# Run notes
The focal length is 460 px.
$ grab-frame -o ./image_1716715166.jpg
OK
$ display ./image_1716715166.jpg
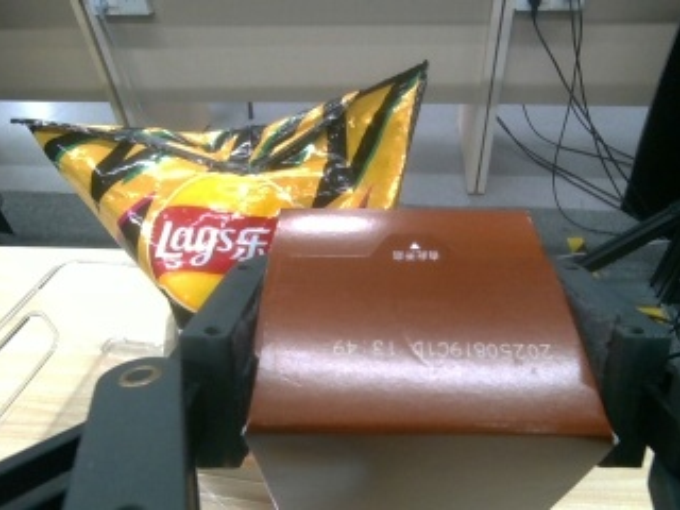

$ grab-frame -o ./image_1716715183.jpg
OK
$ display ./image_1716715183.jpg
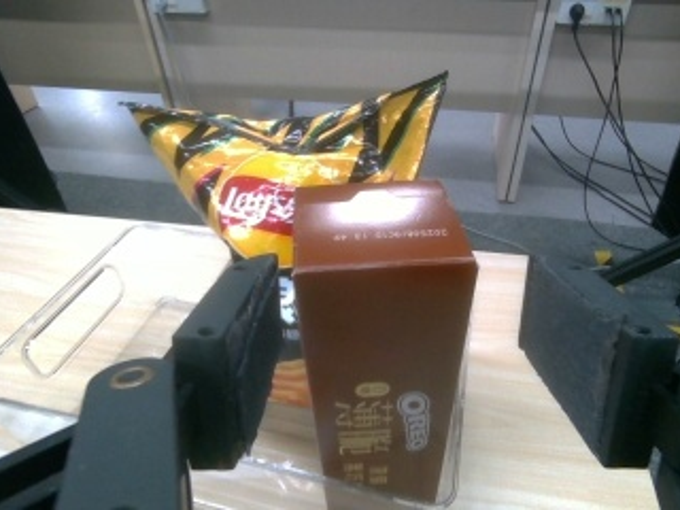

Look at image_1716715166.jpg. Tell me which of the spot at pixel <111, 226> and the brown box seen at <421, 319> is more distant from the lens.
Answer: the spot at pixel <111, 226>
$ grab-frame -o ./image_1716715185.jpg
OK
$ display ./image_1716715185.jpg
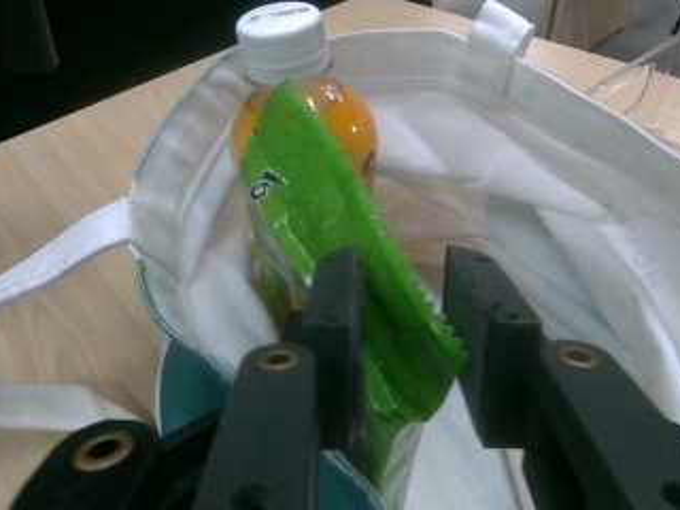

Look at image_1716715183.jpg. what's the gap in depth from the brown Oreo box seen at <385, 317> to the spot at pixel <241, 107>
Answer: 1488 millimetres
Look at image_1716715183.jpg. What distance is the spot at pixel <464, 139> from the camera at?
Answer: 2016 millimetres
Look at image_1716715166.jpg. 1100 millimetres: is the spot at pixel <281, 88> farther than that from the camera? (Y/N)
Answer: Y
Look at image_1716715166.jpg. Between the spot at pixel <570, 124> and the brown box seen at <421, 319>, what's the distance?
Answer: 2151 millimetres
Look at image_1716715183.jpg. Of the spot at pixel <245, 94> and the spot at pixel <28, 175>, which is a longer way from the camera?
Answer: the spot at pixel <245, 94>
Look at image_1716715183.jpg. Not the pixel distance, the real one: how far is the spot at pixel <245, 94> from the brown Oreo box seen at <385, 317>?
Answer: 1571 millimetres
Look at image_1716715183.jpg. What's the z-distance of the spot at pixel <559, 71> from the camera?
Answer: 1308 millimetres
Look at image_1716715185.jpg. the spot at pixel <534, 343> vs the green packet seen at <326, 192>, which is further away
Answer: the green packet seen at <326, 192>
